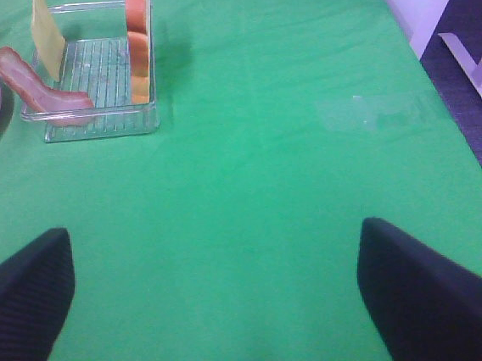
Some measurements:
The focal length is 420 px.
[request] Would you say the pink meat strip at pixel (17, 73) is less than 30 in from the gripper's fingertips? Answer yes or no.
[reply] yes
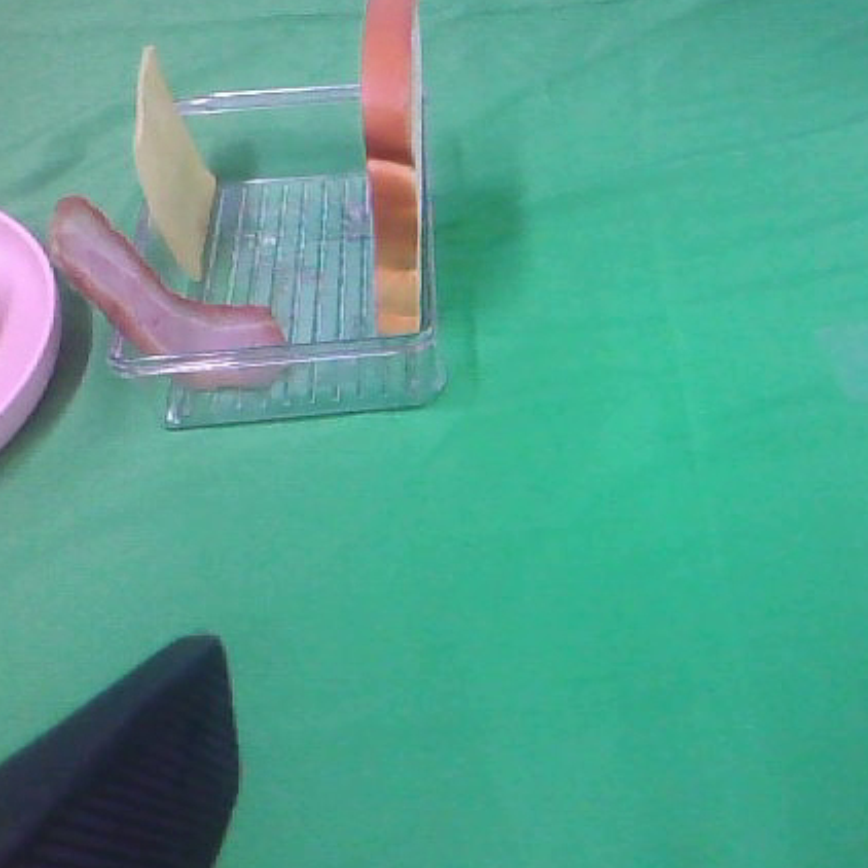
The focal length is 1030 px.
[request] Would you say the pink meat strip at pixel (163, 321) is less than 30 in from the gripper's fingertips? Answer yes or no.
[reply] yes
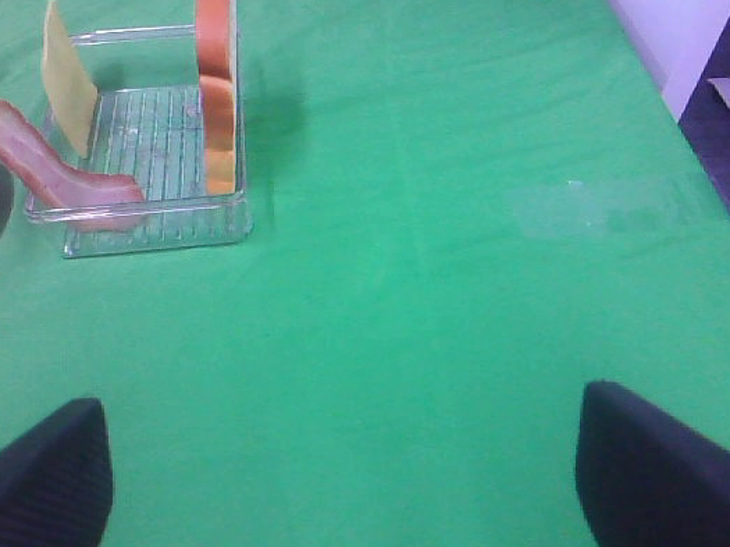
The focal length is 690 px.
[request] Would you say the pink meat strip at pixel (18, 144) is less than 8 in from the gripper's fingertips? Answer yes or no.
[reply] no
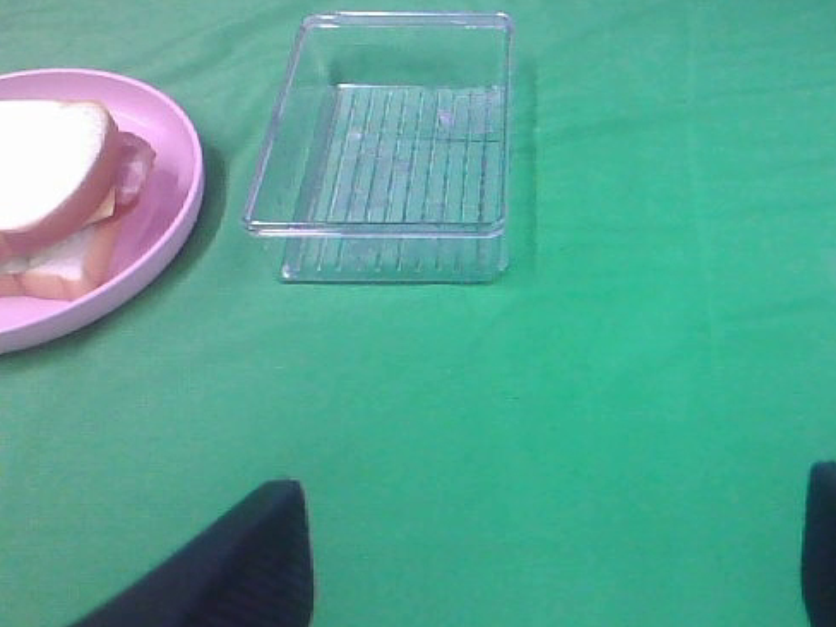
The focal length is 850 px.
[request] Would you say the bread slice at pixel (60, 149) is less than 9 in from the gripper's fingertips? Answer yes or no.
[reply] no
